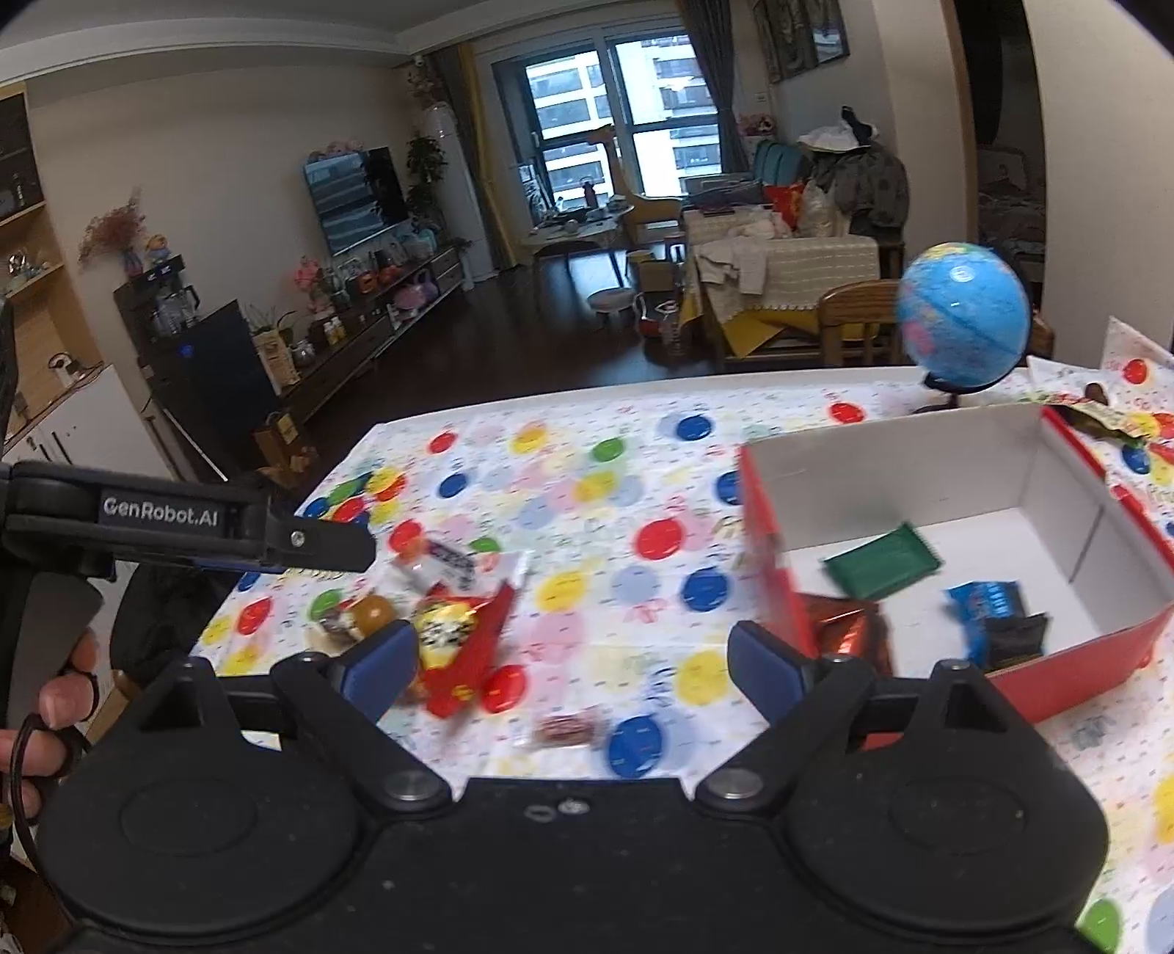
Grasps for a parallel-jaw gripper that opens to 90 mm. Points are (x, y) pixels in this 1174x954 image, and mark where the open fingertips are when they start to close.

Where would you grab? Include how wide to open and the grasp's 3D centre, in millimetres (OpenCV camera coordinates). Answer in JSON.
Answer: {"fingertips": [[566, 707], [583, 754]], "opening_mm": 40, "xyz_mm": [-1, 148, 334]}

